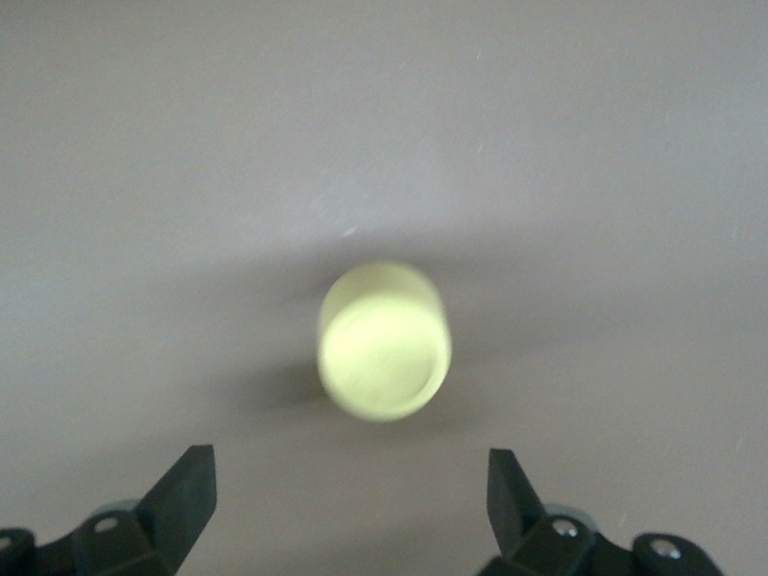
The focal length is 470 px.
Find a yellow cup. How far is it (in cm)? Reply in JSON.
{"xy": [385, 336], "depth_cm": 19.9}
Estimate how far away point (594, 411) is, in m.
0.30
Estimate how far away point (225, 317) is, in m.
0.28
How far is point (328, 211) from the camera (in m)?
0.28
